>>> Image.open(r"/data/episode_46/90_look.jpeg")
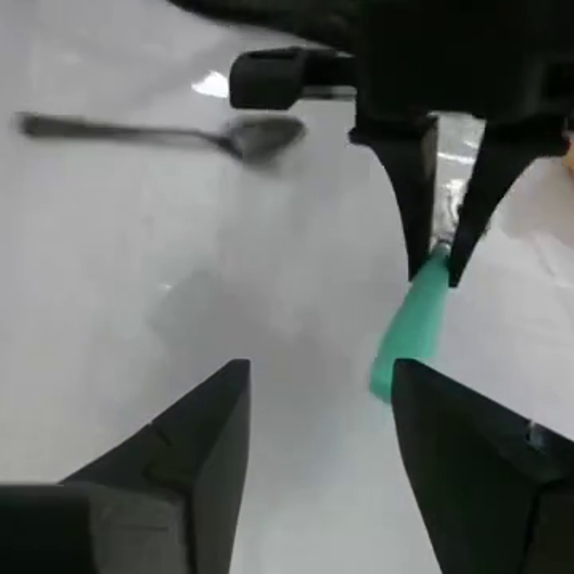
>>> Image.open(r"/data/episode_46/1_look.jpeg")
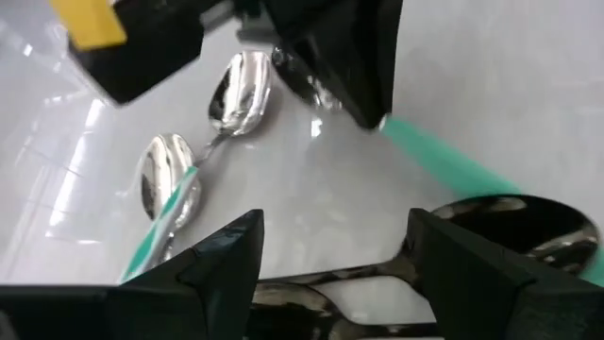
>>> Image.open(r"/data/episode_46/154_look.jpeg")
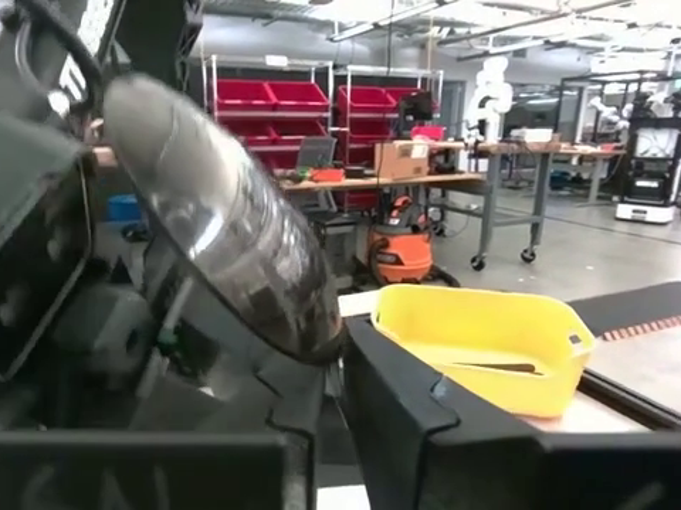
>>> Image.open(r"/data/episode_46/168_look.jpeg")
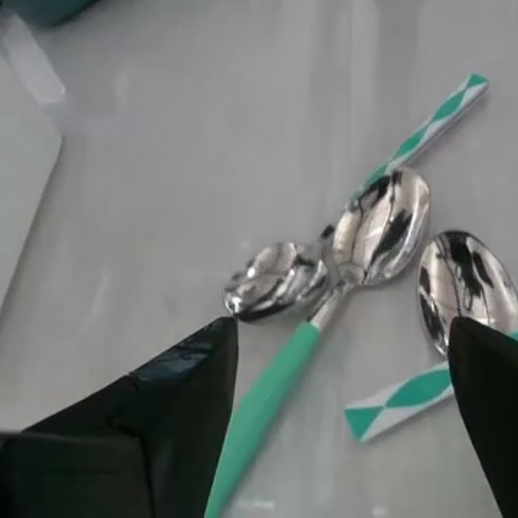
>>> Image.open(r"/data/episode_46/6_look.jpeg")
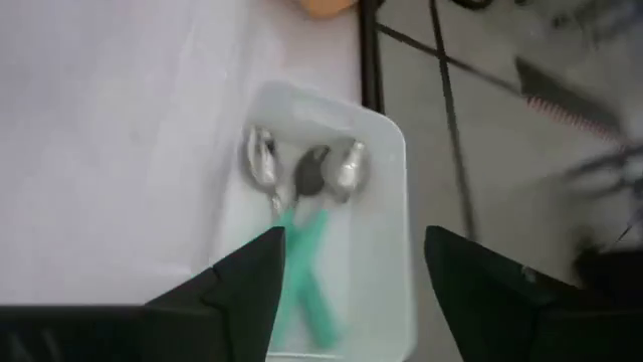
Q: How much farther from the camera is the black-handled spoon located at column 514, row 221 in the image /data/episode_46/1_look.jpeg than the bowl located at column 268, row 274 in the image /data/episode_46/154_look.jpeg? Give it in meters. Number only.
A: 0.036
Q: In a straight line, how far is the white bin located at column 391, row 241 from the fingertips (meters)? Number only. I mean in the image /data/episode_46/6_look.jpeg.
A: 0.157
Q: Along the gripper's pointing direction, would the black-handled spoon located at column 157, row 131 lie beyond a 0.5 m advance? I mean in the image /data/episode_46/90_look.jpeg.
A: no
